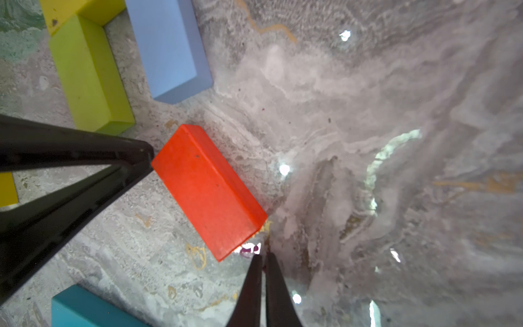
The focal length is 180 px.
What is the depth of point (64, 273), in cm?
15.3
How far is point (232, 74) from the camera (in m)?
0.094
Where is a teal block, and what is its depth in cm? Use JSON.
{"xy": [79, 309], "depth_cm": 13.2}
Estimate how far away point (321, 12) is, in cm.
8.0
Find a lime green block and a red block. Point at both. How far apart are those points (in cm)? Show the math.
Lime green block: at (79, 44), depth ≈ 10.3 cm
Red block: at (222, 209), depth ≈ 8.7 cm
Difference in the image plane ≈ 11.7 cm
Depth difference = 10.3 − 8.7 = 1.6 cm
Total distance = √(difference in the image plane² + depth difference²) = √(11.7² + 1.6²) = 11.8 cm
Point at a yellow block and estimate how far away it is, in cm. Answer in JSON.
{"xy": [99, 10], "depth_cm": 10.4}
